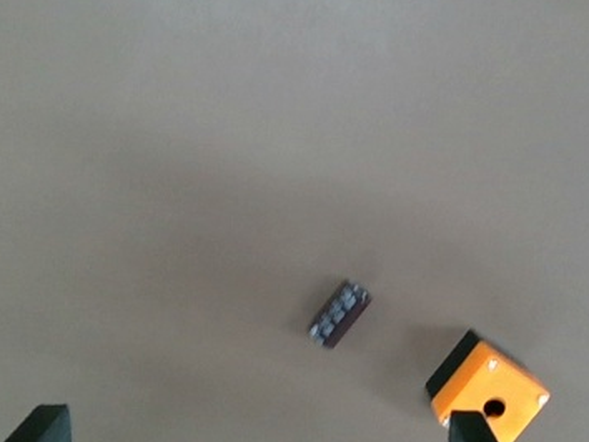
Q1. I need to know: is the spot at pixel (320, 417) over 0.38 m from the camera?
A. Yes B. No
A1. A

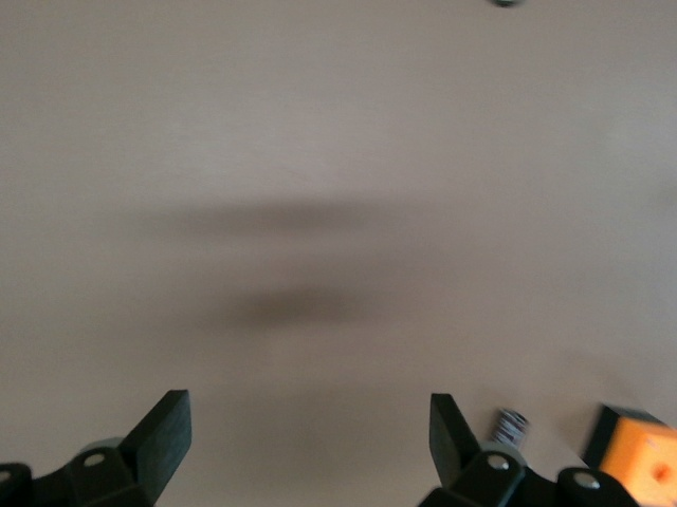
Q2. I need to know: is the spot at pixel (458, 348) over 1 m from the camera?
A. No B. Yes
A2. A

